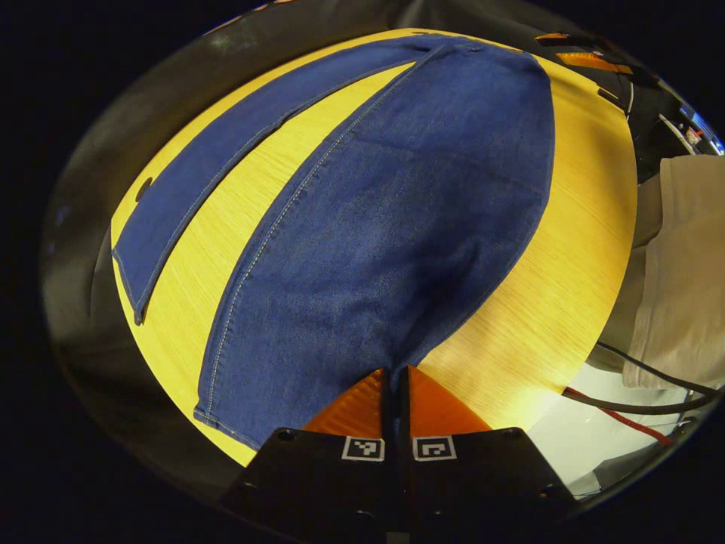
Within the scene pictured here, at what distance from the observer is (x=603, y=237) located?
12.1 cm

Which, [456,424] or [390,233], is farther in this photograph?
[390,233]

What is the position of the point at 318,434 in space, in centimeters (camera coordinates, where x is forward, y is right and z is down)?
(6.7, -1.8, 6.4)

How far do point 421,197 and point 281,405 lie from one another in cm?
19.1

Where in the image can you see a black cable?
(659, 377)

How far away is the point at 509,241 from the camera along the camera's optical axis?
0.134 meters

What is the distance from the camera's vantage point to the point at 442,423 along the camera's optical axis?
2.91 inches

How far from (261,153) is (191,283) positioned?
0.528ft

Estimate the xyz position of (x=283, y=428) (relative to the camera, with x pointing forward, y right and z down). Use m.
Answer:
(0.068, -0.032, 0.064)

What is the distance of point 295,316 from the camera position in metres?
0.152

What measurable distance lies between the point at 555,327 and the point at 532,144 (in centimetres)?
17.7

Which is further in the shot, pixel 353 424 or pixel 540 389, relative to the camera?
pixel 540 389

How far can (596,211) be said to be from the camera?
0.415 feet

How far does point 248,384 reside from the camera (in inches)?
5.87

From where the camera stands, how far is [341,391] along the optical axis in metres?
0.135

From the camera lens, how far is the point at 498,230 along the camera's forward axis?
0.137 meters

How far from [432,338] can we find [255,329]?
0.395 ft

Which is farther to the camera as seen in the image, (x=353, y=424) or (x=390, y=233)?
(x=390, y=233)
